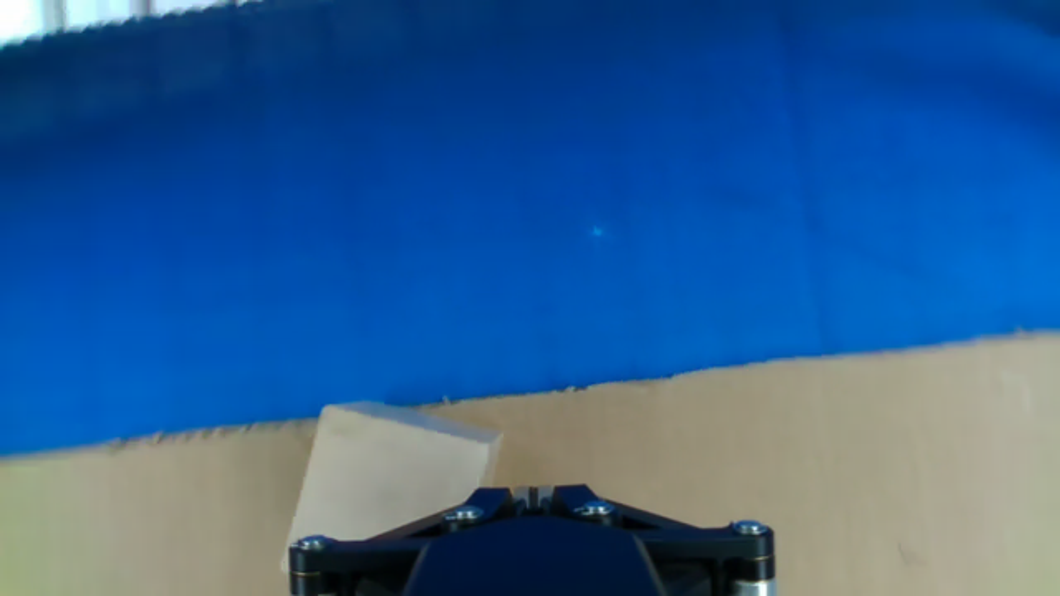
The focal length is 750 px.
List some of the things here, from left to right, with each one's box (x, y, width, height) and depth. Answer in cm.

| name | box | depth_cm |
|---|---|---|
| blue cloth | [0, 0, 1060, 454] | 32.6 |
| beige box | [288, 402, 212, 141] | 26.1 |

